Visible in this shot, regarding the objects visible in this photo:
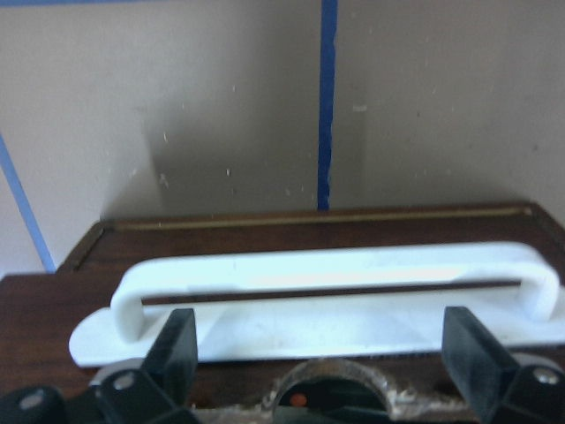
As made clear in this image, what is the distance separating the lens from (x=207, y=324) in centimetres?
20.8

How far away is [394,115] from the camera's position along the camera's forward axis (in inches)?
11.33

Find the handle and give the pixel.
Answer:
(335, 265)

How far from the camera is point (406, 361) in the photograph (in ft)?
0.622

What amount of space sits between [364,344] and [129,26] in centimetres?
23.4

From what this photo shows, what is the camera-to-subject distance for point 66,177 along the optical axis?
0.317m

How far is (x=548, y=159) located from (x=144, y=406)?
1.054ft

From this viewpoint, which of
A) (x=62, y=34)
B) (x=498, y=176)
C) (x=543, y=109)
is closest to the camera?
(x=62, y=34)

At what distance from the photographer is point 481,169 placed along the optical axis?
0.308m

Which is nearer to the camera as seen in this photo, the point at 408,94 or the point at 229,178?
the point at 408,94

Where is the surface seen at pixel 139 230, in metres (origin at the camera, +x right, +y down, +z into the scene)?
(-0.115, 0.015, 0.318)

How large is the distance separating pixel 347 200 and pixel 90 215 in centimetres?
20.8

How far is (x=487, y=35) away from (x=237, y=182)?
196 mm

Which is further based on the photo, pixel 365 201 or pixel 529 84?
pixel 365 201

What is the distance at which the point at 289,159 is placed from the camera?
0.306 m

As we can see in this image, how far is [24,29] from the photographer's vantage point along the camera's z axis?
0.262 meters

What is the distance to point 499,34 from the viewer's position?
0.260 metres

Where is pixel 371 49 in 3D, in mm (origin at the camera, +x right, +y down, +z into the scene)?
(53, -104, 265)
